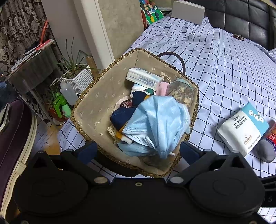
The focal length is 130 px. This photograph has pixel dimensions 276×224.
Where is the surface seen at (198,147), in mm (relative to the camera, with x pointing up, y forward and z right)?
(-84, 275, 142)

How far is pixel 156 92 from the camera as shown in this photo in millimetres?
264

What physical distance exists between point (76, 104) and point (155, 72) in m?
0.20

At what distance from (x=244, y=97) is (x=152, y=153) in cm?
36.8

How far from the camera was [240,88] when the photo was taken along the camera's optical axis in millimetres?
337

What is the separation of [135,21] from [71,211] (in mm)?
768

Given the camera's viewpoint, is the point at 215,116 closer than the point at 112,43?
Yes

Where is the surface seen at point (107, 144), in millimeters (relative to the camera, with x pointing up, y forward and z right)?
(-51, 201, -51)

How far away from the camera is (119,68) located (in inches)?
9.81

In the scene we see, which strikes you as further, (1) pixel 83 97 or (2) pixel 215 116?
(2) pixel 215 116

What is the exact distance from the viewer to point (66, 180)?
0.05m

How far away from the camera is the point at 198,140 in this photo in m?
0.29

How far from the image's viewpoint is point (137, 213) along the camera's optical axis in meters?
0.04

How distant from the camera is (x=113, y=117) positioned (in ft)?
0.68

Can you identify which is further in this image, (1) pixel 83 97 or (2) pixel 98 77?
(2) pixel 98 77

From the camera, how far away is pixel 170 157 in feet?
0.62

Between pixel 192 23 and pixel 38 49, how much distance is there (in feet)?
2.91
